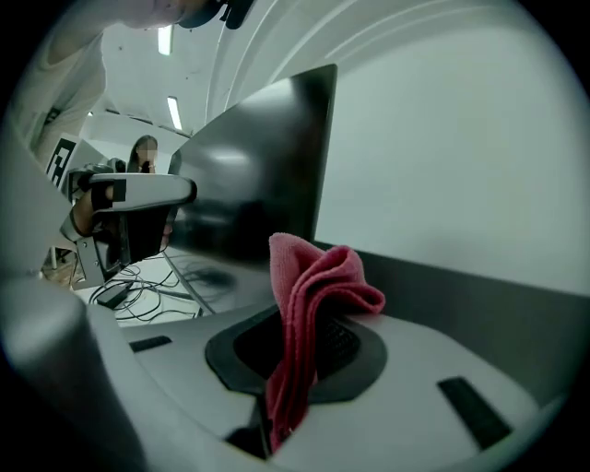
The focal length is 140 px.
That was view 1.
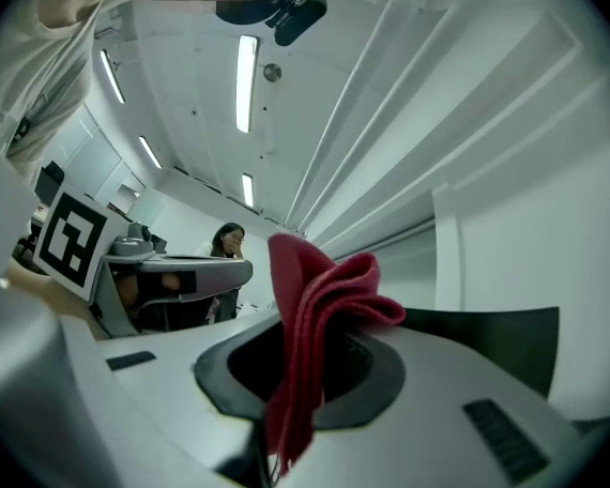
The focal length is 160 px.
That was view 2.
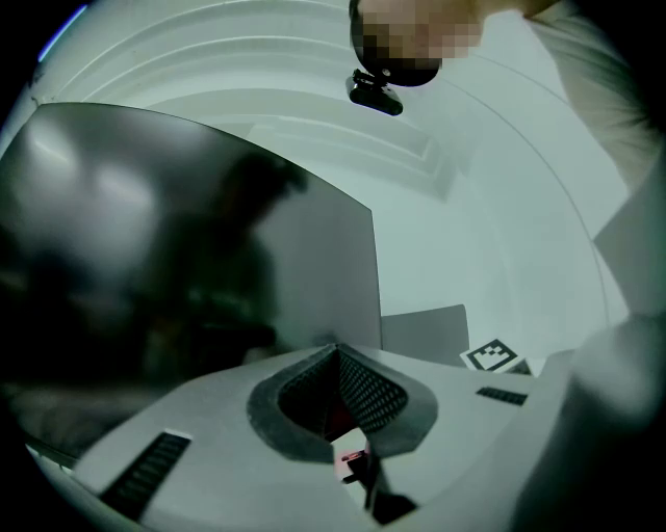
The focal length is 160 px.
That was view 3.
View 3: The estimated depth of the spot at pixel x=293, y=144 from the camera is 19.9 in.
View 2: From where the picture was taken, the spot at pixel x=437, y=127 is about 19.2 in away.
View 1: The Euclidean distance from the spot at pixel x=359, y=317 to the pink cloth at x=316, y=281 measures 1.4 in.
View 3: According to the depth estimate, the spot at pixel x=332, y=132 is 23.2 in from the camera.
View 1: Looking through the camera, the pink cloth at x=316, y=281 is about 3.4 in away.
